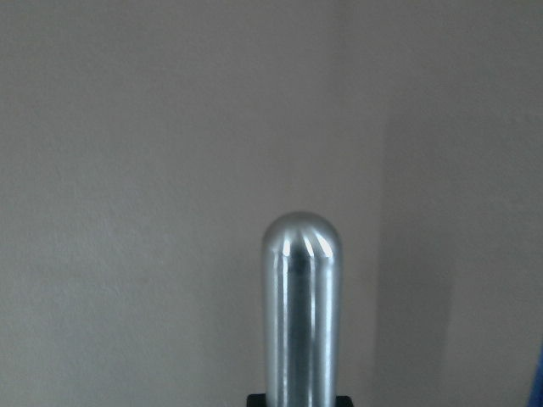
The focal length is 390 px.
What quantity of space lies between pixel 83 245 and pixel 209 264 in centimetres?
7.0

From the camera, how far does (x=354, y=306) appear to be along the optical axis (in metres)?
0.202

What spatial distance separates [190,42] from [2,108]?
0.101 metres

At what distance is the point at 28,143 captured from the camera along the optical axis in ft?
0.635

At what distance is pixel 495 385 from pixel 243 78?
0.662 ft

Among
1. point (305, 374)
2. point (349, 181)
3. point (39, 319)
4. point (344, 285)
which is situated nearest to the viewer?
point (305, 374)

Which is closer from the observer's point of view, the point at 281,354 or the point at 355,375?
the point at 281,354

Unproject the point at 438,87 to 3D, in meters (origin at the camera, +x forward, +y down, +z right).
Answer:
(0.157, -0.047, 0.066)

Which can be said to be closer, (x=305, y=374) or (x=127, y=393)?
(x=305, y=374)

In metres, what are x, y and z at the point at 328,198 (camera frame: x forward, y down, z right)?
(0.181, -0.003, 0.026)

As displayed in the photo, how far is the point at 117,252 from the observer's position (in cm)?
21.1

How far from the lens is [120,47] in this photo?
0.554ft

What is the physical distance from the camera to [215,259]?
0.669ft

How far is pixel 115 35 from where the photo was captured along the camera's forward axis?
0.167m

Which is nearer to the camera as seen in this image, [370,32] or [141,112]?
[370,32]

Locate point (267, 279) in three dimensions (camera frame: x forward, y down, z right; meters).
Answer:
(0.122, 0.023, -0.001)

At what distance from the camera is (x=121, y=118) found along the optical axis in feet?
0.595

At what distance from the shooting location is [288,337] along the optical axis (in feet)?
0.385

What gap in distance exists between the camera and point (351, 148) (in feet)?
0.560

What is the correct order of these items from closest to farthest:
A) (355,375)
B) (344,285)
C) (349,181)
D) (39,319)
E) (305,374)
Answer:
1. (305,374)
2. (349,181)
3. (344,285)
4. (355,375)
5. (39,319)

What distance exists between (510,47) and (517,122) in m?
0.029

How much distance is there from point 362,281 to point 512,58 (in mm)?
114

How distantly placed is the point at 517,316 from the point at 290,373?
13.5 centimetres
